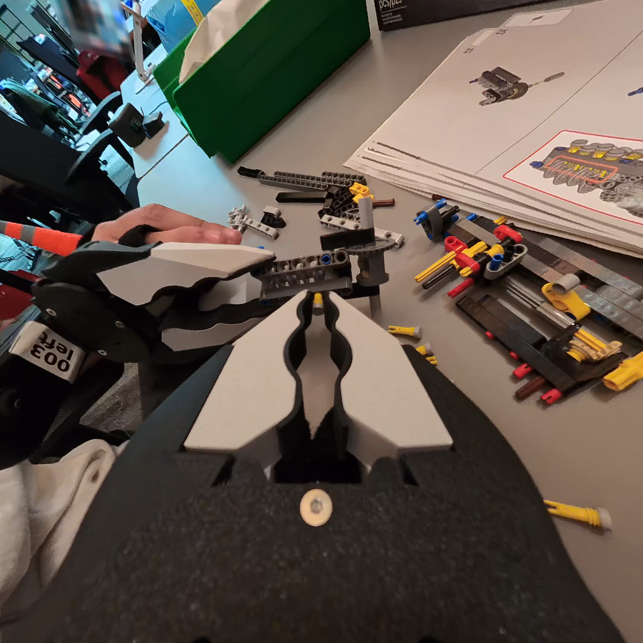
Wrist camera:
Give me the depth of the partly built black chassis near (521, 320). Answer in inches.
5.8 in.

Judge whether pixel (334, 454) lies more than 13 in away from the camera. Write 1 for yes and 0 for no.
0

Give me the range from the camera to the assembly near (306, 271). Answer in inches.
5.8 in.

